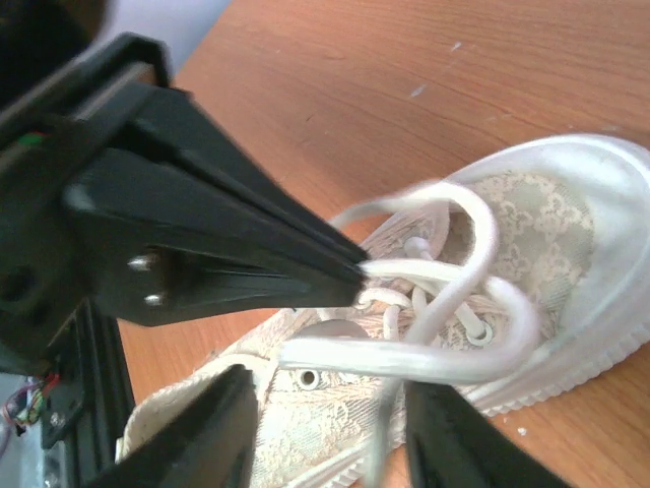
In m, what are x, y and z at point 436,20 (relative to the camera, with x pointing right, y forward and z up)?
(0.081, 0.289, 0.163)

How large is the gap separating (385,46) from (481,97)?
4.35 inches

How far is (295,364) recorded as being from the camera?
0.305 feet

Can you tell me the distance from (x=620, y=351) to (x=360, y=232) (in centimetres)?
14.8

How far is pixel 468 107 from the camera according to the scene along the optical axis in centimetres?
24.1

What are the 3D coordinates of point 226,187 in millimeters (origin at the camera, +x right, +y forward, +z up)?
(-28, 111, 16)

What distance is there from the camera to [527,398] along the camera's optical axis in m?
0.147

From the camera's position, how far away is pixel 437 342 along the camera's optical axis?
14.0cm

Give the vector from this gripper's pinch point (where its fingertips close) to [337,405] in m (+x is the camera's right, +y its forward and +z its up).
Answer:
(0.003, 0.049, -0.025)

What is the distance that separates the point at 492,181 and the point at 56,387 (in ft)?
1.443

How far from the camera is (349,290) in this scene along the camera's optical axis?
0.117m

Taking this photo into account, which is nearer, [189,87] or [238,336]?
[238,336]

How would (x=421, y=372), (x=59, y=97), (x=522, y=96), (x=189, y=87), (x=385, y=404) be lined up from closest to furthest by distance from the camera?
(x=421, y=372)
(x=59, y=97)
(x=385, y=404)
(x=522, y=96)
(x=189, y=87)

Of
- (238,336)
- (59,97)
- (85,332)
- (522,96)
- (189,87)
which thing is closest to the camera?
(59,97)

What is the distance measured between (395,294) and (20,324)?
4.74 inches

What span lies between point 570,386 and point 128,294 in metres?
0.159

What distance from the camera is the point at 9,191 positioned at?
0.287 ft

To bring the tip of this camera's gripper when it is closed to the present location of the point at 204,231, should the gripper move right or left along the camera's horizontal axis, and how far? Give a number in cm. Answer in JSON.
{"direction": "left", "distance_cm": 3.2}

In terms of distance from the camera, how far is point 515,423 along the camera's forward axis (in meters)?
0.163

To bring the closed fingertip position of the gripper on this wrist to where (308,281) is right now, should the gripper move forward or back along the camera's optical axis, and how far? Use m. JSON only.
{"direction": "forward", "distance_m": 0.021}

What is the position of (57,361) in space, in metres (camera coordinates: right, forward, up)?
(-0.277, 0.406, -0.122)

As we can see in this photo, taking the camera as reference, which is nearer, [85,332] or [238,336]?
[238,336]

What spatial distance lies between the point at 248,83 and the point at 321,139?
0.166 meters

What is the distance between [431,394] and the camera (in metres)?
0.072

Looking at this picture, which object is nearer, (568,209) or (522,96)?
(568,209)

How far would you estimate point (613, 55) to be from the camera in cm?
20.0

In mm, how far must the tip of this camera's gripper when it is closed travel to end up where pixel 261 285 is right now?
43
